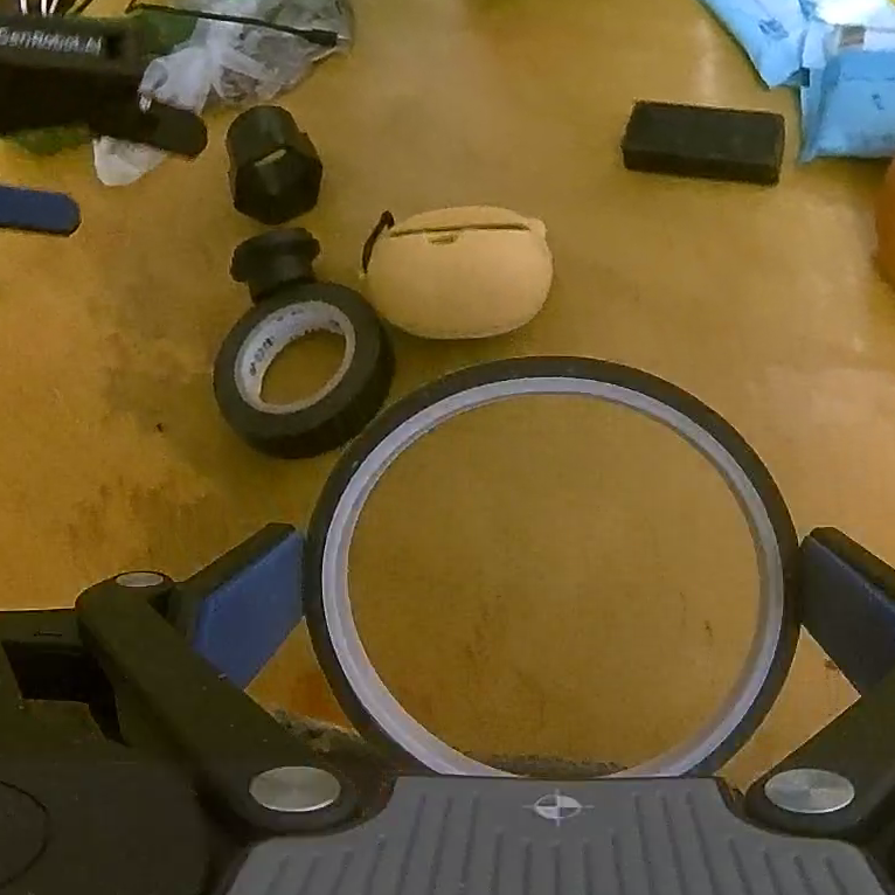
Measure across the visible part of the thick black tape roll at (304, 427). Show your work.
Physical span: about 7.2 cm
Opposite edges: (235, 429), (375, 312)
Span in pixels = sqrt((375 - 235)^2 + (429 - 312)^2) = 182 px
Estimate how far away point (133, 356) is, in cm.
37.5
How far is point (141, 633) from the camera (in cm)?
7.6
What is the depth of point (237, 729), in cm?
6.3
